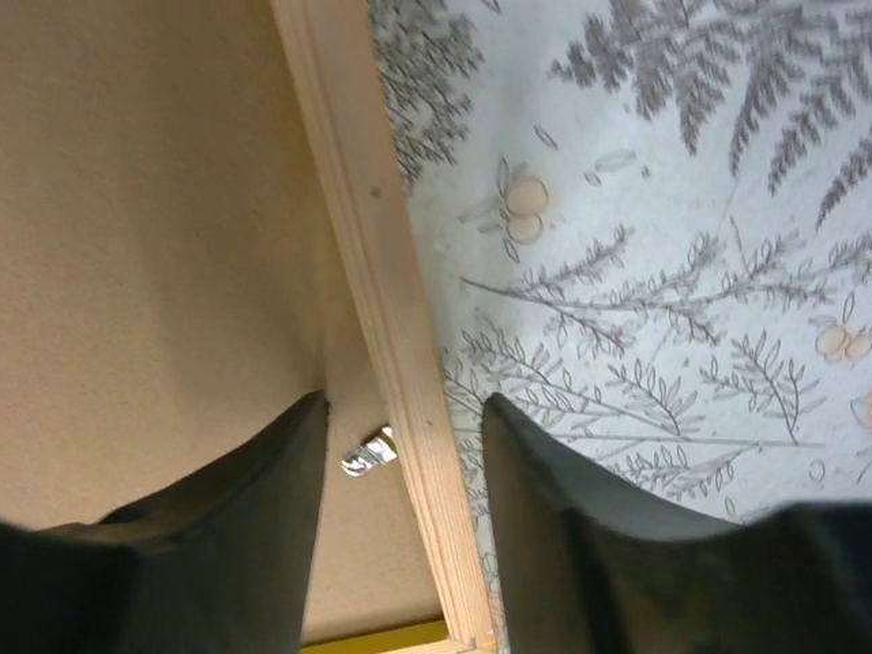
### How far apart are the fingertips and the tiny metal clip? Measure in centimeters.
2.3 cm

